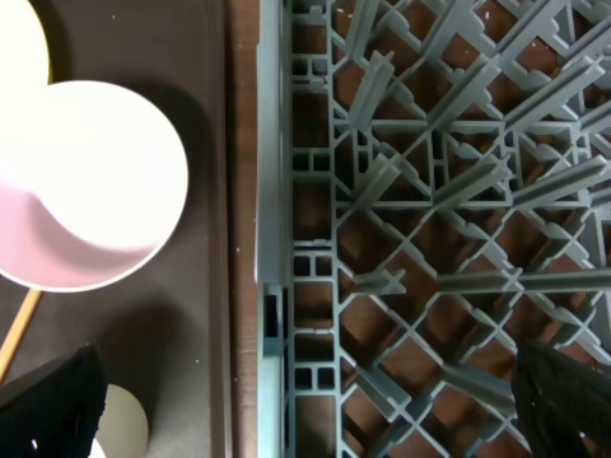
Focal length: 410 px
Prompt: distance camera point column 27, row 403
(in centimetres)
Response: Roughly 7.0 centimeters

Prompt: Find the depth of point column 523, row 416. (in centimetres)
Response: Roughly 8.6 centimeters

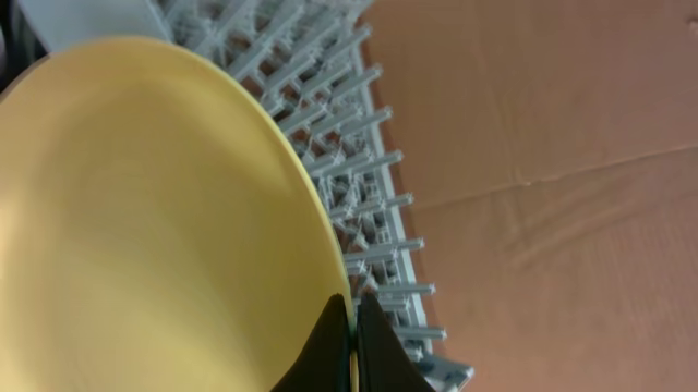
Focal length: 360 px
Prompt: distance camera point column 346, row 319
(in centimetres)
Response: Roughly 8.2 centimeters

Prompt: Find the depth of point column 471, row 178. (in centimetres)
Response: Roughly 48.6 centimeters

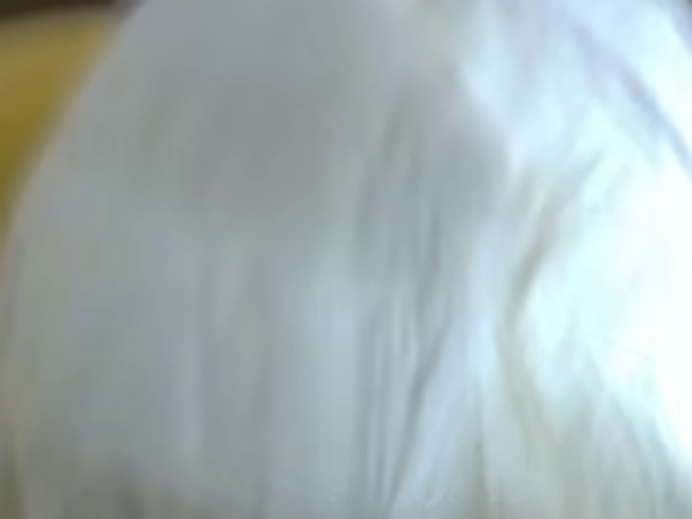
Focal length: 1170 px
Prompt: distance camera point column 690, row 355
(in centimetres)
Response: Roughly 9.1 centimeters

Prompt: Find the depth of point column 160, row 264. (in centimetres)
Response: Roughly 9.4 centimeters

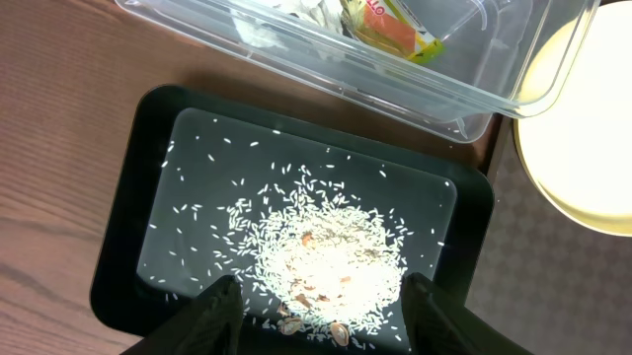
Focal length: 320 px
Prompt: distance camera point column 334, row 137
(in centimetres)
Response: Roughly 26.0 centimeters

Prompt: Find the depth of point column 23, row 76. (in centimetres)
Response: Roughly 27.0 centimeters

